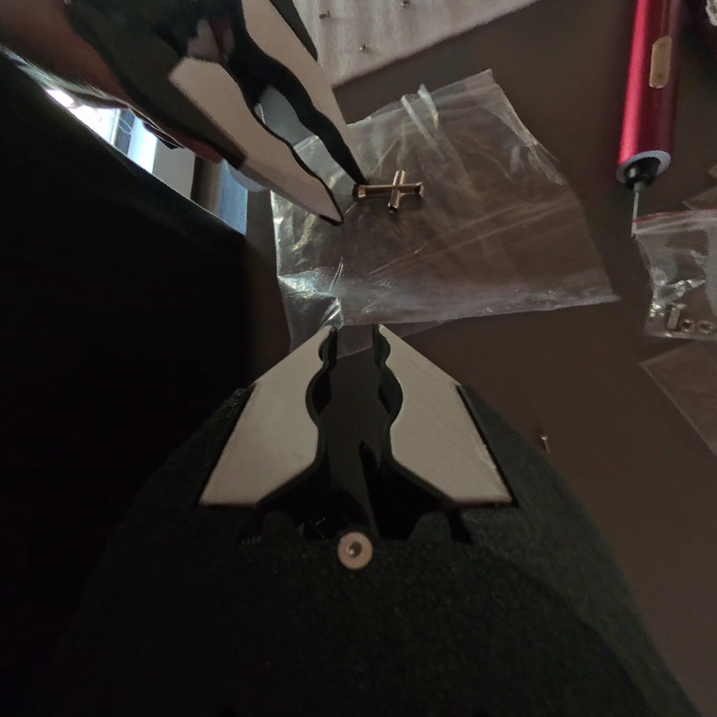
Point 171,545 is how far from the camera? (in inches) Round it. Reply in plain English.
Relative to the camera, point 171,545 sits at a depth of 2 inches.

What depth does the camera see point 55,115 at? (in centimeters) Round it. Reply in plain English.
Seen from the camera, point 55,115 lies at a depth of 17 centimeters.

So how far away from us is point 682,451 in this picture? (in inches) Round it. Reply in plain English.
Measured from the camera, point 682,451 is 5 inches away.

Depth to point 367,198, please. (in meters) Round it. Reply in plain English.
The camera sees point 367,198 at a depth of 0.20 meters.

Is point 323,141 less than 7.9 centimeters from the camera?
no

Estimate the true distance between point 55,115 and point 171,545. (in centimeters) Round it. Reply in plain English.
Point 171,545 lies at a distance from point 55,115 of about 25 centimeters.

